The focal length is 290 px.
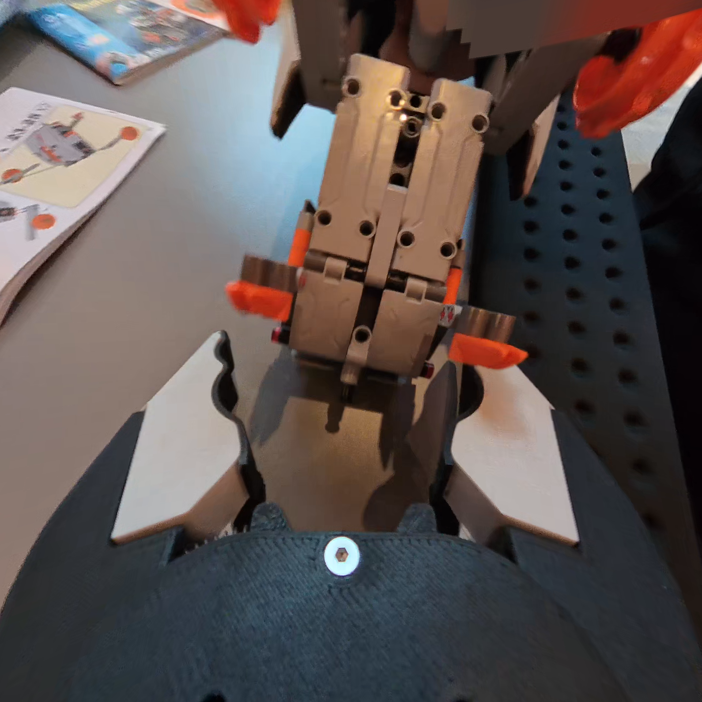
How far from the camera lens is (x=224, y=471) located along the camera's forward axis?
0.068 meters

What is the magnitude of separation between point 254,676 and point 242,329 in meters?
0.149

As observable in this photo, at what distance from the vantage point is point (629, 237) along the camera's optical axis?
18.2 cm

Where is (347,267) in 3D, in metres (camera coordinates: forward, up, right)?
(0.111, 0.031, -0.001)

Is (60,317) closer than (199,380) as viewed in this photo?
No

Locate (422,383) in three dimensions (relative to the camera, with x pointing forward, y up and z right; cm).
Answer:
(16.2, -1.8, 3.9)

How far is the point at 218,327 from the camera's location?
167mm

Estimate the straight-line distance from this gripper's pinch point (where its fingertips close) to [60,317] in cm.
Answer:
16.1

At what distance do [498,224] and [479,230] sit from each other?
1.5cm

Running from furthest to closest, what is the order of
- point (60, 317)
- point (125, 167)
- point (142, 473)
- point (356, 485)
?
1. point (125, 167)
2. point (60, 317)
3. point (356, 485)
4. point (142, 473)

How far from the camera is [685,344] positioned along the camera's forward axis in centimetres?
20.2

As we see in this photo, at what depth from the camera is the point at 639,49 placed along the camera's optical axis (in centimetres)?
7.6

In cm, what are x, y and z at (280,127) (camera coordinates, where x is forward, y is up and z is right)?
(12.6, 9.6, -3.0)

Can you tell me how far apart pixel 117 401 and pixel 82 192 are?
0.147 meters

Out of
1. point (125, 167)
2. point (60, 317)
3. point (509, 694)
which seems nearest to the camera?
point (509, 694)

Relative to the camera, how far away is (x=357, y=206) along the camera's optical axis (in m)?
0.107

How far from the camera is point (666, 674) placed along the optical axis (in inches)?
1.62

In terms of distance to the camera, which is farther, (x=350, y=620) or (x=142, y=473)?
(x=142, y=473)

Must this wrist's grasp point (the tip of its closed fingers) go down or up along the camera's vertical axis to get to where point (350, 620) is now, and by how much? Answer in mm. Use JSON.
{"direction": "down", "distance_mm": 54}

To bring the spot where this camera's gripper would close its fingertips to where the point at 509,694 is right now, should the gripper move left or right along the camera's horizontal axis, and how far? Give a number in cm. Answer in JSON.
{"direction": "right", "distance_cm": 2.1}

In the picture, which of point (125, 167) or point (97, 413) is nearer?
point (97, 413)

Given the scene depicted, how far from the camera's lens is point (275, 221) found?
0.197 metres

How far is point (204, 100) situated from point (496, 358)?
0.989 feet

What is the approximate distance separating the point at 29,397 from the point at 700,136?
0.433 meters

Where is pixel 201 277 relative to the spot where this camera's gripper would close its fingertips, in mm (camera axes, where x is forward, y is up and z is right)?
(25, 30, -90)

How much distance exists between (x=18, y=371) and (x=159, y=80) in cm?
25.1

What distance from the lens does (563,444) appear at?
7.4 centimetres
